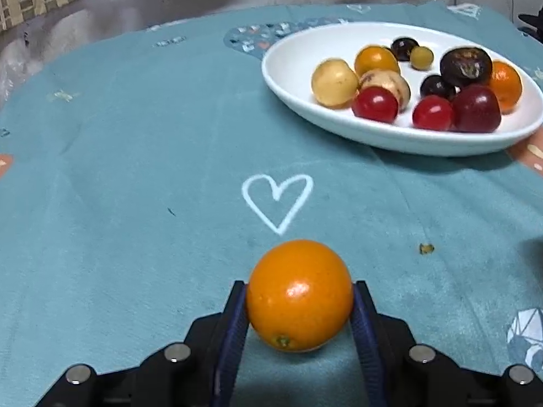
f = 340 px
Looking from the bottom of the picture upward, is the smooth orange at x=299, y=289 seen earlier than the tangerine at x=505, y=82?
=> Yes.
Turned a quarter turn counterclockwise, would the smooth orange at x=299, y=289 sit above the tangerine at x=505, y=82 in the picture?
=> No.
Coming at the tangerine at x=505, y=82 from the same side as the smooth orange at x=299, y=289: is that the left or right in the camera image?
=> Left.
If this scene were split into depth-ordered layers for compositing, would the layer for the tangerine at x=505, y=82 sit below the layer for the smooth orange at x=299, y=289?
=> Yes.
Would a student be correct in claiming the camera is closer to the smooth orange at x=299, y=289 than to the tangerine at x=505, y=82?
=> Yes.
